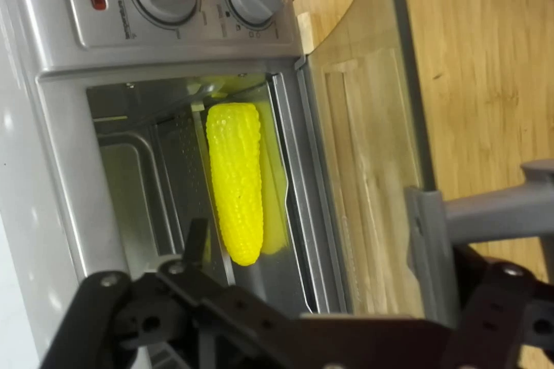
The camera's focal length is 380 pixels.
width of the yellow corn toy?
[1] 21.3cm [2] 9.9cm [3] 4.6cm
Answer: 3
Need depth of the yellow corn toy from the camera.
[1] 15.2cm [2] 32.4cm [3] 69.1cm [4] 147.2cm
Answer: 2
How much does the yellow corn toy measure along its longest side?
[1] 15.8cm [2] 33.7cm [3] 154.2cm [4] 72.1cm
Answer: 1
